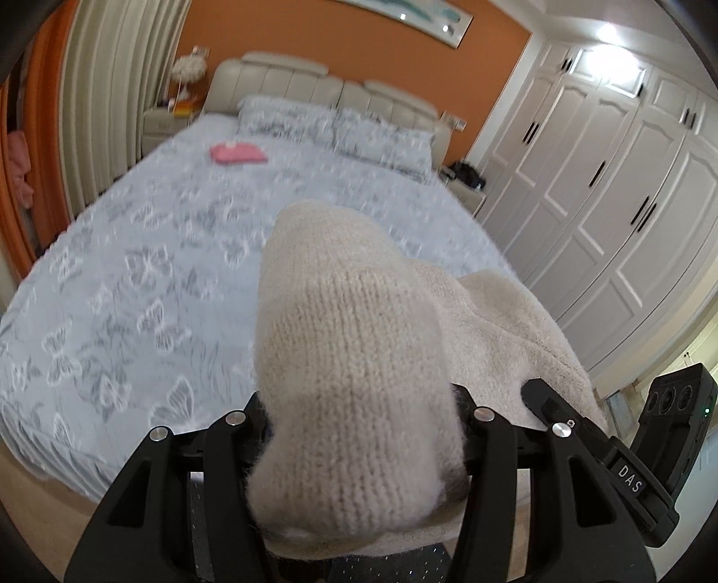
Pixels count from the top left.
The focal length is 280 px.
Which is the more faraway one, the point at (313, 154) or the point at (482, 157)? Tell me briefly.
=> The point at (482, 157) sits farther back.
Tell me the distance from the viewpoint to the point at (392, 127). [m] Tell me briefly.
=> Looks like 1.59 m.
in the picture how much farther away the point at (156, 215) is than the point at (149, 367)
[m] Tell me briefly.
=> By about 0.25 m.
